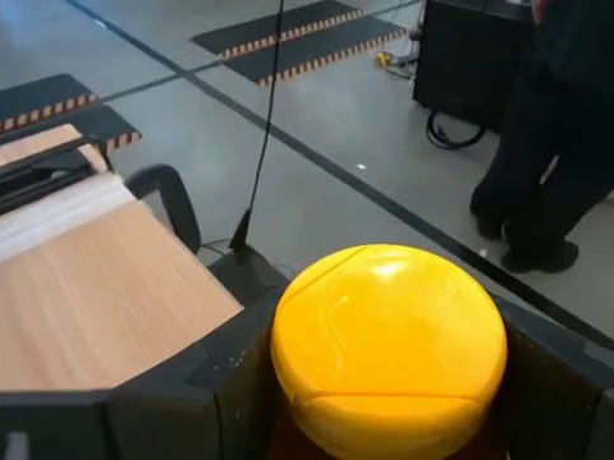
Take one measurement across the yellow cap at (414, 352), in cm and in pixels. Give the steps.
Actual size ≈ 4.4 cm
Edge pixels: (273, 352), (505, 352)
Size in pixels = 505 - 273 = 232 px
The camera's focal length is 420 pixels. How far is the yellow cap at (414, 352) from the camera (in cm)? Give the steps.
Depth = focal length × actual size / size in pixels = 420 × 4.4 / 232 = 8.0 cm
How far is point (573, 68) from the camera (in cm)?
100.9
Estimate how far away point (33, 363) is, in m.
0.219
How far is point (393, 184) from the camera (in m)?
1.891
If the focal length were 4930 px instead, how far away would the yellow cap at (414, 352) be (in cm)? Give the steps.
Depth = focal length × actual size / size in pixels = 4930 × 4.4 / 232 = 93.5 cm
